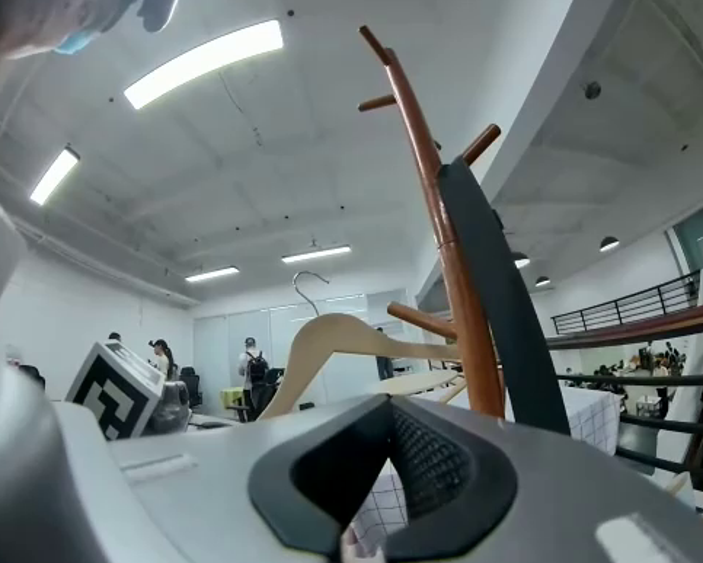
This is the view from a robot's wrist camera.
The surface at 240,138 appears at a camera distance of 246.1 centimetres.
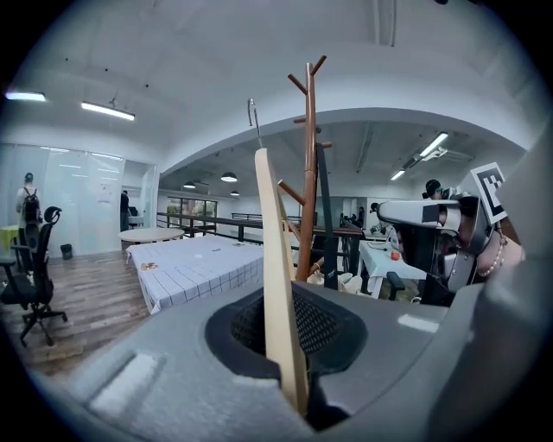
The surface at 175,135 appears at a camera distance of 251.8 centimetres.
